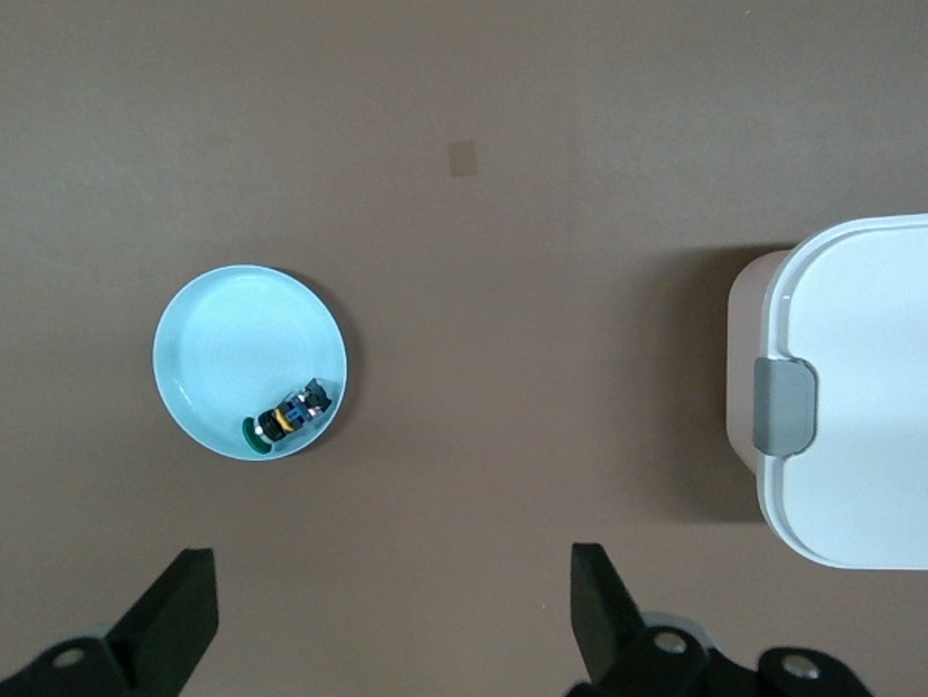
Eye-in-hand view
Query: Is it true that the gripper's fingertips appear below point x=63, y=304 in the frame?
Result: yes
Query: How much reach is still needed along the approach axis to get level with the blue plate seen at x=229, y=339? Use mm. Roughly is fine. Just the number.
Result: 409
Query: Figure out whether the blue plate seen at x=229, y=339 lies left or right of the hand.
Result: left
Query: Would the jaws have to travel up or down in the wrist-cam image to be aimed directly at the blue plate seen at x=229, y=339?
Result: up
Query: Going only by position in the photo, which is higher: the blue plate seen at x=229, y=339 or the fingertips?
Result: the blue plate seen at x=229, y=339
